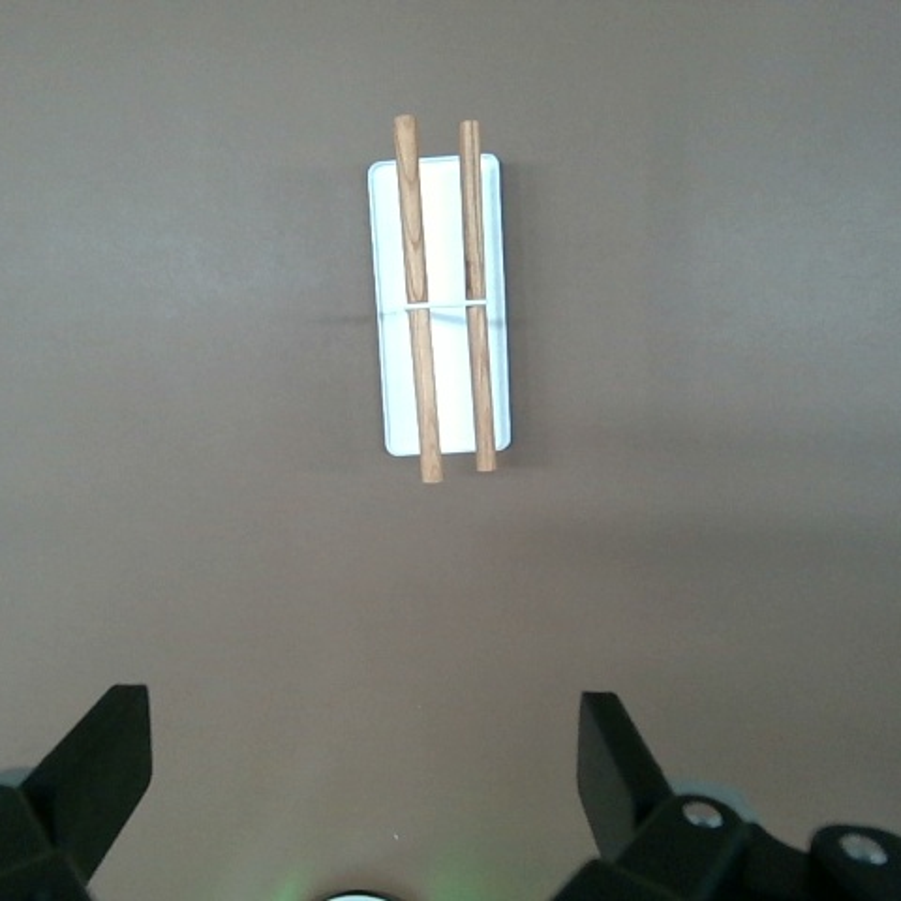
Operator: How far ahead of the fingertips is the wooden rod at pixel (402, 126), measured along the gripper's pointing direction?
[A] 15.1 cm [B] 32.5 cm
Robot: B
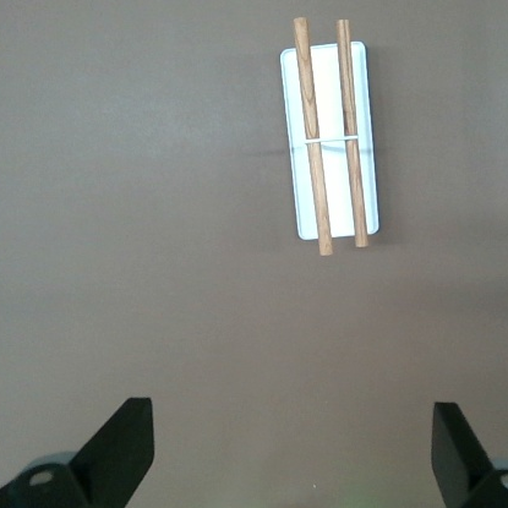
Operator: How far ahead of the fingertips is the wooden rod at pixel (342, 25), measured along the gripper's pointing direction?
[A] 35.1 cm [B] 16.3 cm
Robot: A
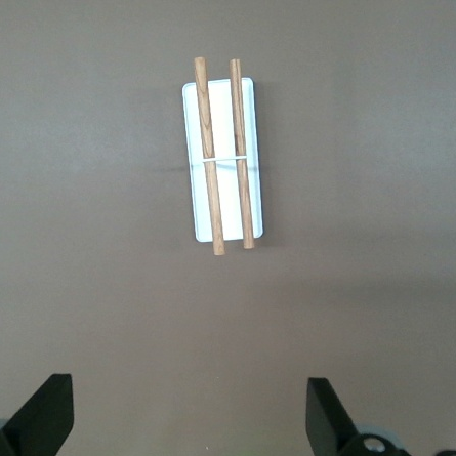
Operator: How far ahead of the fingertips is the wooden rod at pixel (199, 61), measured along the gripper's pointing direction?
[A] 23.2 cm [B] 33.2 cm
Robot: B
